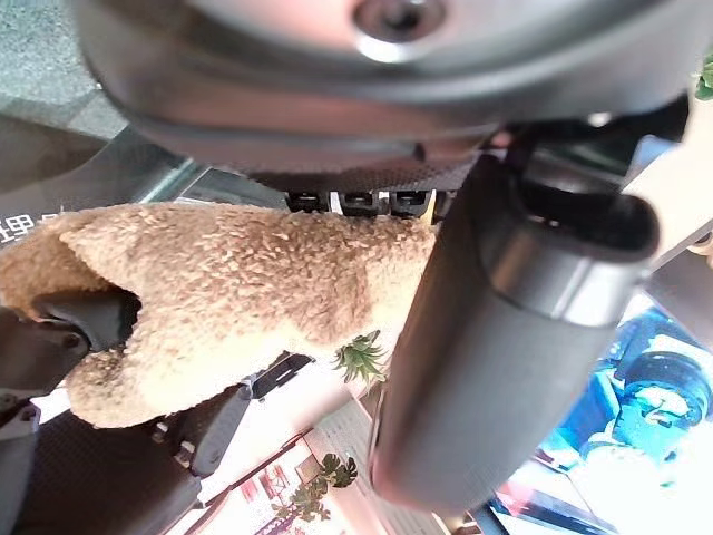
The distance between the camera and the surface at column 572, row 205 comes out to 5cm.
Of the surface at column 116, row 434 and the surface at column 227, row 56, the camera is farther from the surface at column 116, row 434.
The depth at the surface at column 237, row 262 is 10cm.
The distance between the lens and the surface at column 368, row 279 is 11cm.
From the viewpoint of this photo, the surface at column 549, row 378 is 6cm away.
